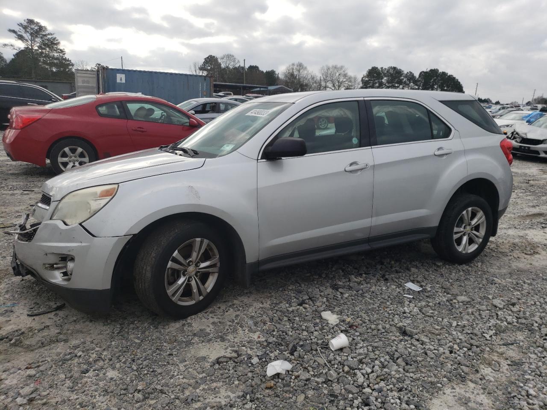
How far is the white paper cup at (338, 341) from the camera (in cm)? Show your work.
Edge pixels: (329, 345), (347, 338)
Physical size ≈ 13.7 cm
Size in pixels = √((347 − 329)² + (345 − 338)²) = 19 px
Focal length ≈ 430 px
Distance from the camera = focal length × physical size ÷ size in pixels = 430 × 13.7 ÷ 19 = 310.1 cm
